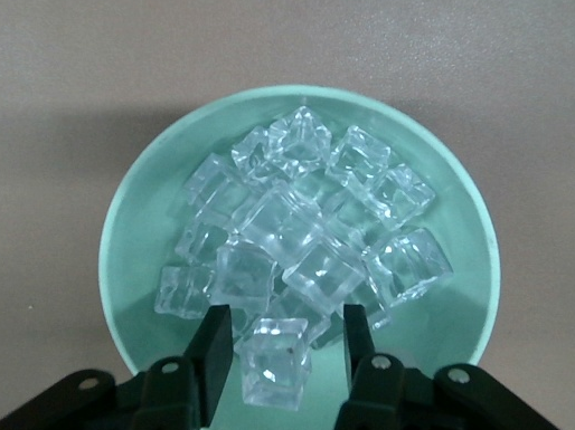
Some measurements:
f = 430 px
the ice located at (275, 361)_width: 27 mm
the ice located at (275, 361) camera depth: 165 mm
